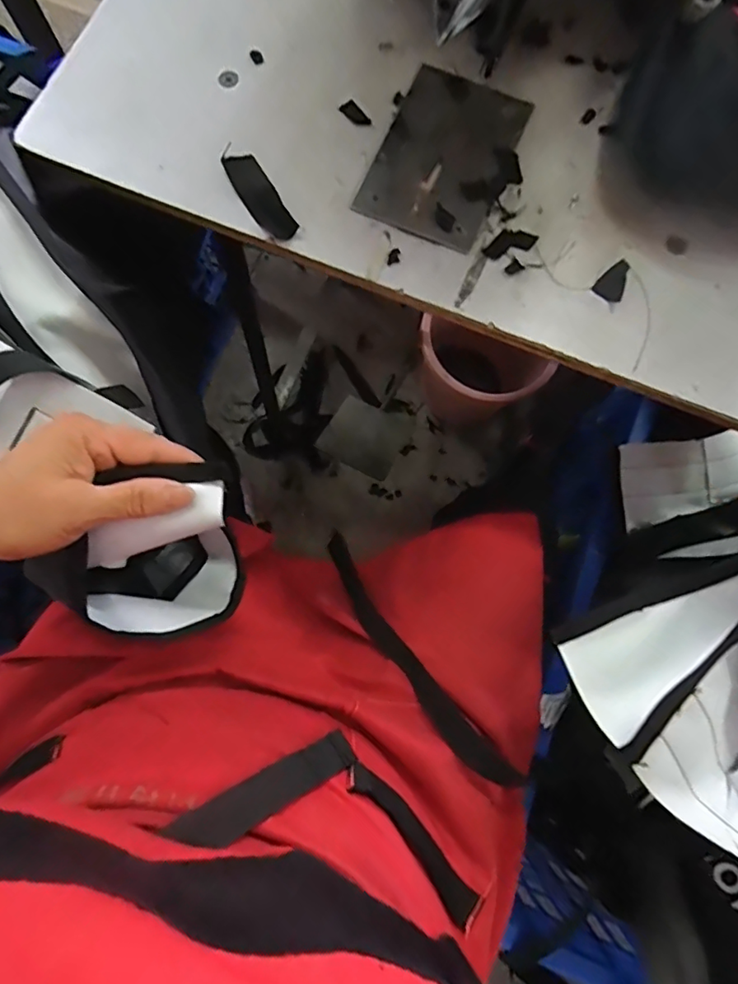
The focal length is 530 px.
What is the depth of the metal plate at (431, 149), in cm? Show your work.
Edge pixels: (480, 83), (418, 237)
Physical span ~ 12.3 cm
Apparent span = sqrt((480 - 418)**2 + (237 - 83)**2) = 166 px
Depth = focal length * physical span / apparent span = 530 * 12.3 / 166 = 39.3 cm
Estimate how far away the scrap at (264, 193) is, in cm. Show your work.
Edge pixels: (231, 155), (288, 241)
Physical span ~ 7.4 cm
Apparent span = sqrt((288 - 231)**2 + (241 - 155)**2) = 103 px
Depth = focal length * physical span / apparent span = 530 * 7.4 / 103 = 38.1 cm
